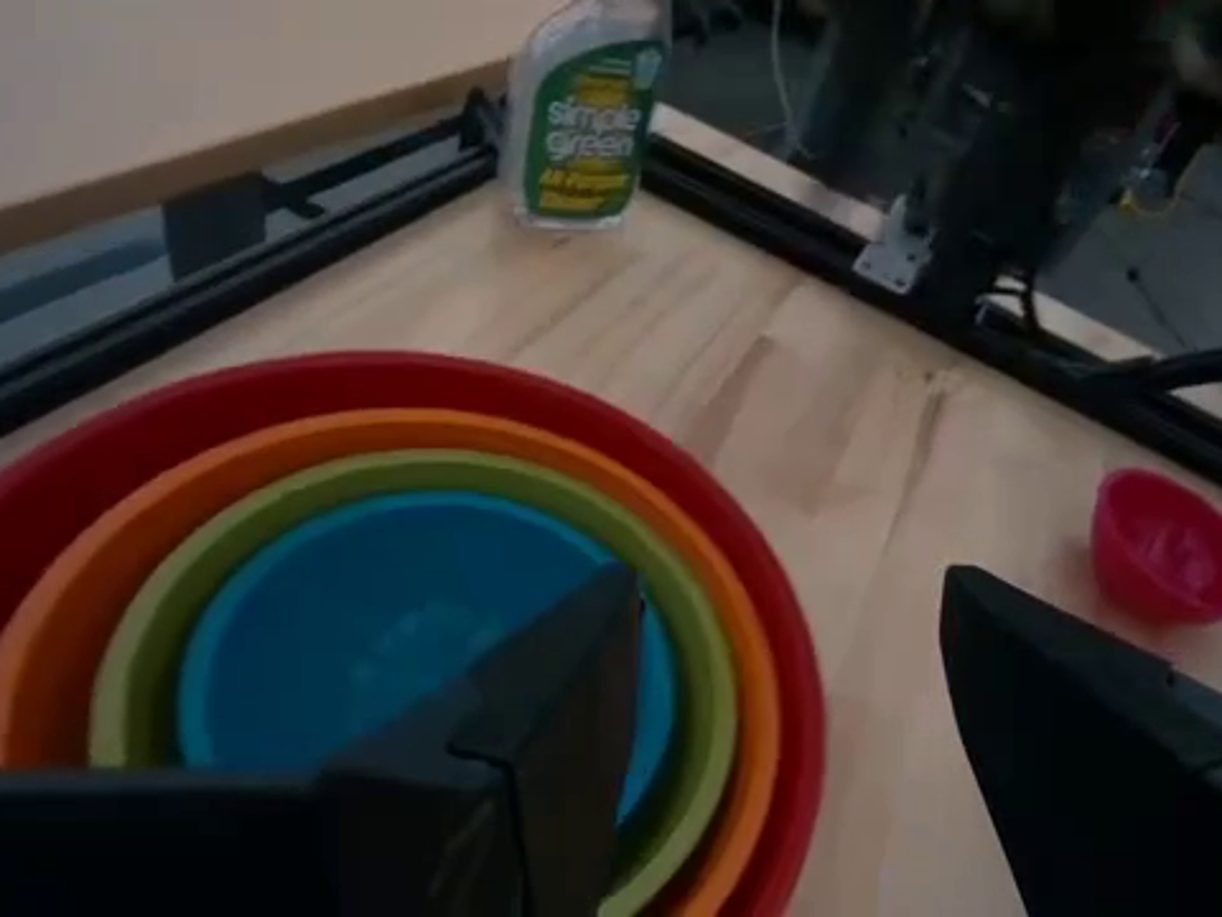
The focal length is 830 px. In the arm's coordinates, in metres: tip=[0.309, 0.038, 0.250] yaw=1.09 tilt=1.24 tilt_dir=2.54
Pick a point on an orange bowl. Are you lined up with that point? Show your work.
Orange bowl: at (29, 714)
Spot straight below the gripper: below the image
Offset right in the image ≈ -0.147 m
Offset up in the image ≈ 0.045 m
Image right, in the arm's axes = (cos(yaw), sin(yaw)) = (cos(1.09), sin(1.09)) = (0.462, 0.887)
Image up, in the arm's axes = (-sin(yaw), cos(yaw)) = (-0.887, 0.462)
Move = offset right × image right + offset up × image up = -0.147 × (0.462, 0.887) + 0.045 × (-0.887, 0.462) = (-0.108, -0.110) m
Goal = tip + move = (0.309, 0.038) + (-0.108, -0.110) = (0.201, -0.072) m
Length of the move = √((-0.108)² + (-0.110)²) = 0.154 m
Lined up (within 0.02 m)? 0.154 ≥ 0.02, so no
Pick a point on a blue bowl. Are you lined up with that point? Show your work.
Blue bowl: at (385, 594)
Spot straight below the gripper: below the image
Offset right in the image ≈ -0.085 m
Offset up in the image ≈ 0.135 m
Image right, in the arm's axes = (cos(yaw), sin(yaw)) = (cos(1.09), sin(1.09)) = (0.462, 0.887)
Image up, in the arm's axes = (-sin(yaw), cos(yaw)) = (-0.887, 0.462)
Move = offset right × image right + offset up × image up = -0.085 × (0.462, 0.887) + 0.135 × (-0.887, 0.462) = (-0.159, -0.013) m
Goal = tip + move = (0.309, 0.038) + (-0.159, -0.013) = (0.150, 0.025) m
Length of the move = √((-0.159)² + (-0.013)²) = 0.160 m
Lined up (within 0.02 m)? 0.160 ≥ 0.02, so no
